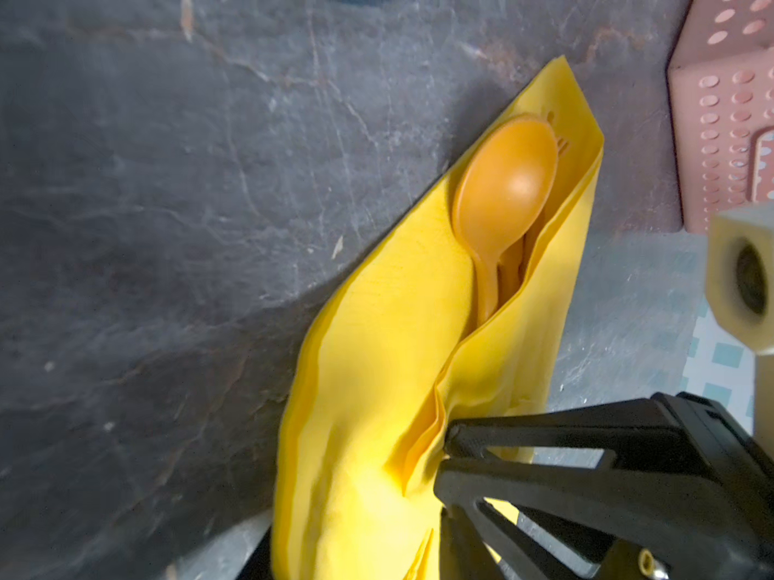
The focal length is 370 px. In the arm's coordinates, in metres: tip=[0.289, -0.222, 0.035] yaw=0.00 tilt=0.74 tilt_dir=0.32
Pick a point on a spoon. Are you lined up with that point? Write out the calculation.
Spoon: at (508, 176)
Spot straight below the gripper: (331, 496)
Error right in the picture ≈ 0.070 m
Error up in the picture ≈ 0.085 m
Picture right, in the arm's axes = (cos(yaw), sin(yaw)) = (cos(0.00), sin(0.00)) = (1.000, 0.000)
Picture up, in the arm's axes = (-sin(yaw), cos(yaw)) = (0.000, 1.000)
Move = error right × picture right + error up × picture up = 0.070 × (1.000, 0.000) + 0.085 × (0.000, 1.000) = (0.070, 0.085) m
Goal = tip + move = (0.289, -0.222) + (0.070, 0.085) = (0.359, -0.137) m
Length of the move = √(0.070² + 0.085²) = 0.110 m
Lined up (within 0.02 m)? 0.110 ≥ 0.02, so no
